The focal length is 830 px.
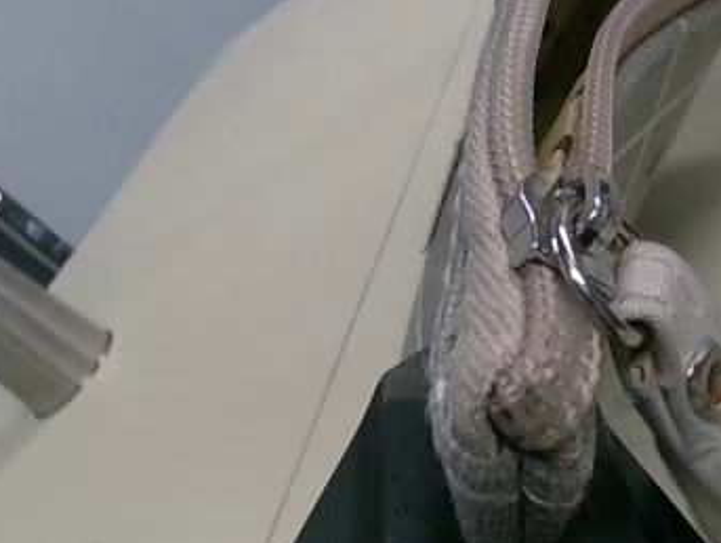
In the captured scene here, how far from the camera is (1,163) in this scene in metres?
0.882

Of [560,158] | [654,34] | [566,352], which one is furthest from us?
[654,34]

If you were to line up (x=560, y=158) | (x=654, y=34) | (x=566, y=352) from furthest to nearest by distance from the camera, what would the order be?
(x=654, y=34), (x=560, y=158), (x=566, y=352)

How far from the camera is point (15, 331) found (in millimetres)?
430

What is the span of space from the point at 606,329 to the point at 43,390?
1.378 ft

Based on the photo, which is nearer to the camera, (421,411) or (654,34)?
(421,411)

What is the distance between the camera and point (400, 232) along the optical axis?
0.316 metres

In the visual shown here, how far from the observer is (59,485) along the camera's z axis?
0.372 metres

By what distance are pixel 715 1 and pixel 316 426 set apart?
177 millimetres

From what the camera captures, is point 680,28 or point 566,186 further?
point 680,28

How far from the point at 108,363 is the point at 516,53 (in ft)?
1.279

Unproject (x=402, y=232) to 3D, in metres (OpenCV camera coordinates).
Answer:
(0.016, -0.014, 0.315)

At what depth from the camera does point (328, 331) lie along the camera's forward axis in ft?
0.981

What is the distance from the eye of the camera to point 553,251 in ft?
0.223

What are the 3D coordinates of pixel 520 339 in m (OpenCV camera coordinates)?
(0.012, 0.005, 0.063)

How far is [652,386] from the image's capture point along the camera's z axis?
0.066 m

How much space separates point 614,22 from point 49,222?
0.874 metres

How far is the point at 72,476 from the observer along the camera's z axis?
36.8cm

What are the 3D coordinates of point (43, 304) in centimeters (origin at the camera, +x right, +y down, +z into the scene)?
(-16.7, 1.8, 44.4)

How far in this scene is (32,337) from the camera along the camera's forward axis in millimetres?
434

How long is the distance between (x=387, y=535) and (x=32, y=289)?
16.51 inches

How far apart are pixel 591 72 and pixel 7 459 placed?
425 millimetres
